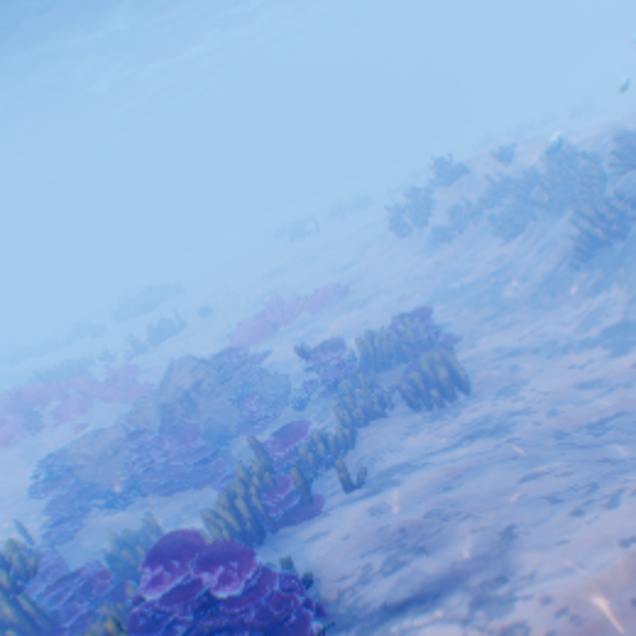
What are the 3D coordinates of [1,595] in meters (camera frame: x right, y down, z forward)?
(-4.04, 3.57, 9.46)

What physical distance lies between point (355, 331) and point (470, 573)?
14.9 meters

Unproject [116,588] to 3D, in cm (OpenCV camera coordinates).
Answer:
(-277, 373, 1021)

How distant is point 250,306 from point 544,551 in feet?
82.7

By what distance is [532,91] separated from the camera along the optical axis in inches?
2728

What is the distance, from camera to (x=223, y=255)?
51906mm

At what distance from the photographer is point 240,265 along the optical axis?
41972mm

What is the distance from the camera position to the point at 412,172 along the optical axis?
160ft

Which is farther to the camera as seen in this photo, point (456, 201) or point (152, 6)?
point (152, 6)

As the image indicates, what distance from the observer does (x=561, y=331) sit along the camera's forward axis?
15225 millimetres

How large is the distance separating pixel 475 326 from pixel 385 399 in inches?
146

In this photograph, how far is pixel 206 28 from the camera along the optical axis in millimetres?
52059

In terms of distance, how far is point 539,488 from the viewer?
7.80 meters

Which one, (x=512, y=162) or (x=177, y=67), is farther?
(x=177, y=67)

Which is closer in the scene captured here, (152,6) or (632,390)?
(632,390)

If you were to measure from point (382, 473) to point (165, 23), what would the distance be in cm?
3824

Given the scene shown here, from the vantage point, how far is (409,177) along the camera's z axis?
150 feet

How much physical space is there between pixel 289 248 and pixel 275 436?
27.1 meters

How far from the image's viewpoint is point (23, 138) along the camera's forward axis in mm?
62139

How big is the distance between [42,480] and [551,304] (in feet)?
39.6

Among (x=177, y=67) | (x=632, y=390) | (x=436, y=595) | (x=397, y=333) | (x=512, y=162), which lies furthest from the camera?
(x=177, y=67)

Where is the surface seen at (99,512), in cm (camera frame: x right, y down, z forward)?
(-466, 420, 1611)

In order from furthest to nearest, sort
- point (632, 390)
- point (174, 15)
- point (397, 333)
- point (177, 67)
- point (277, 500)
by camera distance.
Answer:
point (177, 67) > point (174, 15) > point (397, 333) > point (632, 390) > point (277, 500)
